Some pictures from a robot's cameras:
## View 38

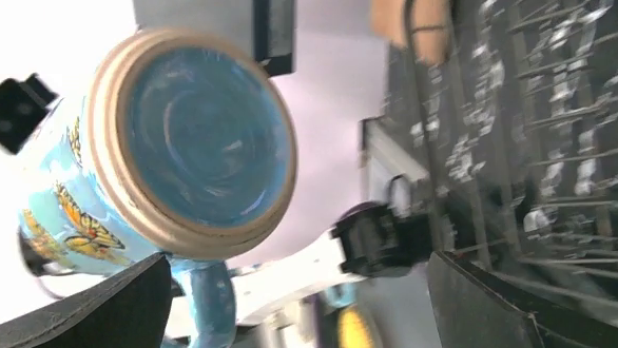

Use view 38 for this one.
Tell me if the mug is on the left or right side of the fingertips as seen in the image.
Left
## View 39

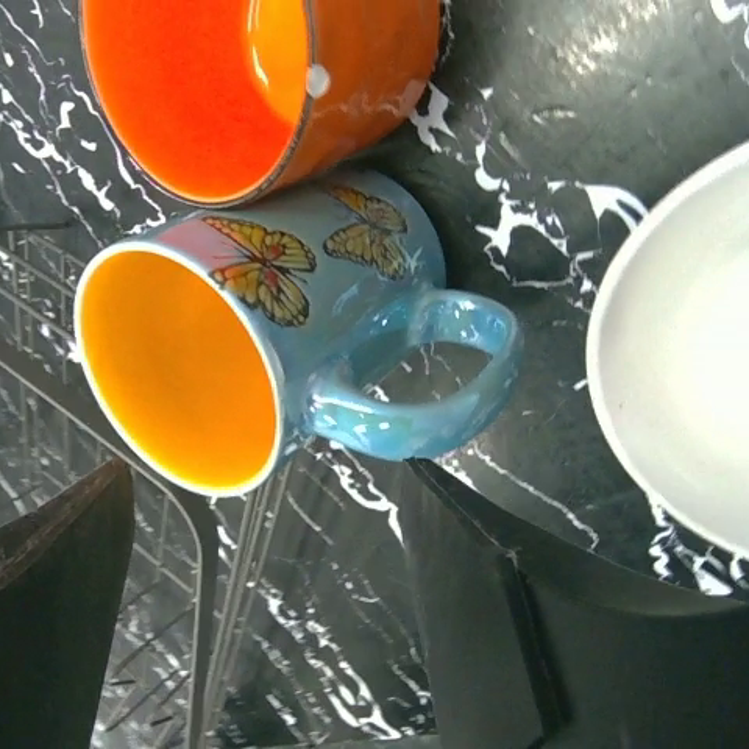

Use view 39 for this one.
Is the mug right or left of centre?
Left
